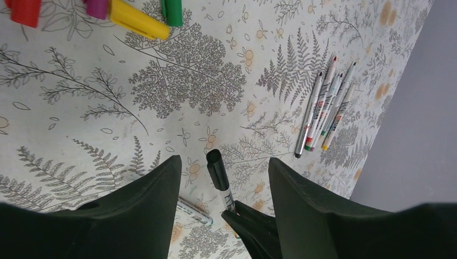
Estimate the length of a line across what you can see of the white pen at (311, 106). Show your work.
True size ≈ 13.5 cm
Edges: (296, 157), (322, 72)
Size in pixels = √((322 − 296)² + (157 − 72)²) = 89 px
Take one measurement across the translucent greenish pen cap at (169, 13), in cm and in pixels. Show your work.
True size ≈ 1.5 cm
Edges: (162, 14), (182, 12)
Size in pixels = √((182 − 162)² + (14 − 12)²) = 20 px
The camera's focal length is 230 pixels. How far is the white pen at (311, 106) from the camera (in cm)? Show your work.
Distance from the camera = focal length × true size / size in pixels = 230 × 13.5 / 89 = 34.9 cm
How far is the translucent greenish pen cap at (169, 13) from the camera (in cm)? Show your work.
Distance from the camera = focal length × true size / size in pixels = 230 × 1.5 / 20 = 17.2 cm
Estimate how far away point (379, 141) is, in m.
0.670
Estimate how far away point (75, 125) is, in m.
0.162
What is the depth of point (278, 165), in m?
0.123
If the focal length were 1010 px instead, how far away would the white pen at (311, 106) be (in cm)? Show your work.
Distance from the camera = focal length × true size / size in pixels = 1010 × 13.5 / 89 = 153.2 cm
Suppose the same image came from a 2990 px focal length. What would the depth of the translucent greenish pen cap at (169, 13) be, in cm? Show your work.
Distance from the camera = focal length × true size / size in pixels = 2990 × 1.5 / 20 = 224.2 cm
